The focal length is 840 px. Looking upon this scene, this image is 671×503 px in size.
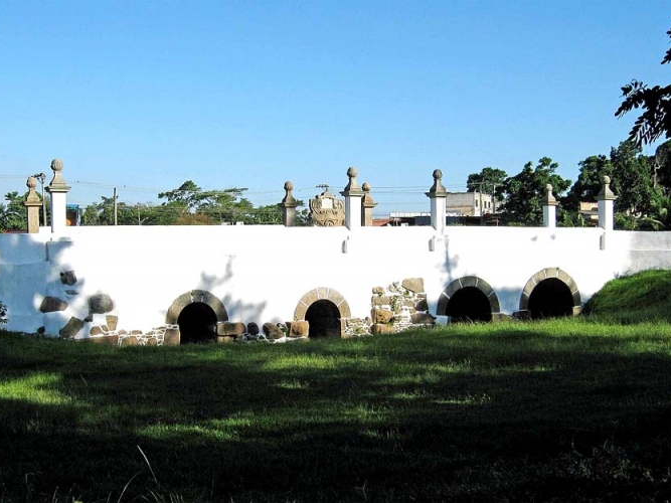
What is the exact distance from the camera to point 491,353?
1030 cm

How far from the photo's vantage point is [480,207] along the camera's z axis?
51.7 m

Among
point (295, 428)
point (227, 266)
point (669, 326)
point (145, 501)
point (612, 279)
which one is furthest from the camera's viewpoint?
point (612, 279)

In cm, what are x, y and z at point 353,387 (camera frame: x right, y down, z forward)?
(18, 133, 821)

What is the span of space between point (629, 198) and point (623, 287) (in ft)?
59.8

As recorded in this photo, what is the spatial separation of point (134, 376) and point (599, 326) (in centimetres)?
738

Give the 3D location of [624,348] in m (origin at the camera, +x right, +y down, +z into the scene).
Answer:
(3.51, 1.18, 10.31)

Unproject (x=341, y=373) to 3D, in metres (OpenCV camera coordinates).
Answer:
(0.07, 1.33, 9.15)

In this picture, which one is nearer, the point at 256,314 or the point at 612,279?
the point at 256,314

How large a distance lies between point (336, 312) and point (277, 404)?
9012mm

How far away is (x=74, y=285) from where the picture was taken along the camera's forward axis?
13.8 metres

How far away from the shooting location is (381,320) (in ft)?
54.1

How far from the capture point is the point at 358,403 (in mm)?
7352

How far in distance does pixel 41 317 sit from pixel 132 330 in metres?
1.51

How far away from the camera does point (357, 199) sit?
54.2 feet

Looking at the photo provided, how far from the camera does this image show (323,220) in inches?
941

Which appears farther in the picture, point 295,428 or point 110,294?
point 110,294

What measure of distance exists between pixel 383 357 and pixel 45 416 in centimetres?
461

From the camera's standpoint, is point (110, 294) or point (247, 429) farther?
point (110, 294)

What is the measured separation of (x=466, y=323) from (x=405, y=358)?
594 cm

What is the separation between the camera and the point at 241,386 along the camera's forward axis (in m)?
8.39

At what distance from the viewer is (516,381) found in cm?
825

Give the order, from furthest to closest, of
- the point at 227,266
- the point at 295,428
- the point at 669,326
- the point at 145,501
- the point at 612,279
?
1. the point at 612,279
2. the point at 227,266
3. the point at 669,326
4. the point at 295,428
5. the point at 145,501
